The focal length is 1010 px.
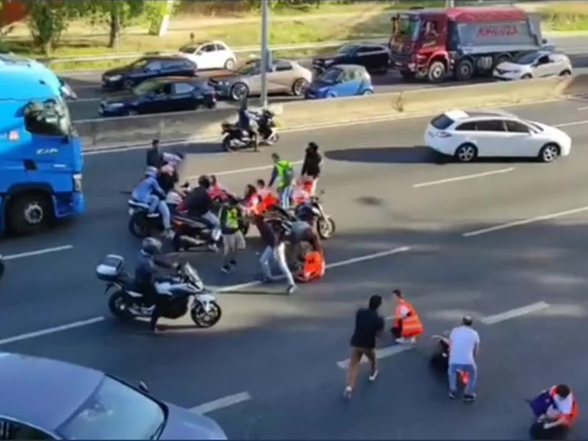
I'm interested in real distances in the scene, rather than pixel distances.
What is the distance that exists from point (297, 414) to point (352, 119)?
18.7m

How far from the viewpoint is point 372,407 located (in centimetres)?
1261

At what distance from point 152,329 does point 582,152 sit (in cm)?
1544

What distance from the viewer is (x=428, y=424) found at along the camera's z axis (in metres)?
12.3

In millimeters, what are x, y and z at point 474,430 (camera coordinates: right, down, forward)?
(2171, 2523, 12167)

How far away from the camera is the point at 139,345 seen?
1433 centimetres

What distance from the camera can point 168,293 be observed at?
47.9ft

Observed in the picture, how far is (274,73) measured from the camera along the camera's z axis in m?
35.1

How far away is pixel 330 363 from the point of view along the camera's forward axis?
13827mm

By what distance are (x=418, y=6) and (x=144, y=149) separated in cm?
4020

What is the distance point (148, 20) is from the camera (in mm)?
48955

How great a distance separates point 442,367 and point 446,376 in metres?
0.17

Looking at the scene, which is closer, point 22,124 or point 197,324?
point 197,324

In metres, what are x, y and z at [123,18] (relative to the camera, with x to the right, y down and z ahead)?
(-7.88, -9.32, 46.89)

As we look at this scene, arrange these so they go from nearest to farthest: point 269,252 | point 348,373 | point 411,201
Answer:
point 348,373
point 269,252
point 411,201

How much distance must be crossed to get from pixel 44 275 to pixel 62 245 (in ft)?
5.31

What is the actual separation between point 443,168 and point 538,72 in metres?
15.1

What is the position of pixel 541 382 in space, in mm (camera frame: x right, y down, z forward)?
(3264, 2140, 13398)

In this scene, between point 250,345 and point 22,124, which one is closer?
point 250,345

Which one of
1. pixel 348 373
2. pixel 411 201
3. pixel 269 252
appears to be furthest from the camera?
pixel 411 201

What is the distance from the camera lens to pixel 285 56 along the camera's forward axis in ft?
158

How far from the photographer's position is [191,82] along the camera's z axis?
3138 cm
